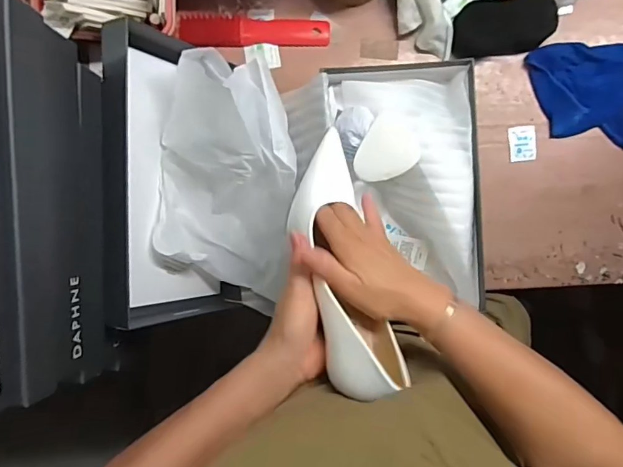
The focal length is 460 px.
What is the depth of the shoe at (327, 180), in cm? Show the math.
Edge pixels: (319, 144), (392, 395)
Real size across the view ≈ 24.3 cm
Size in the image = √((392 - 319)² + (395 - 144)²) = 261 px
Depth = focal length · real size / size in the image = 460 · 24.3 / 261 = 42.8 cm
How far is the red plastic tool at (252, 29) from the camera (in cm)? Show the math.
Edge pixels: (176, 28), (330, 37)
Real size across the view ≈ 20.1 cm
Size in the image = √((330 - 176)² + (37 - 28)²) = 154 px
Depth = focal length · real size / size in the image = 460 · 20.1 / 154 = 60.0 cm
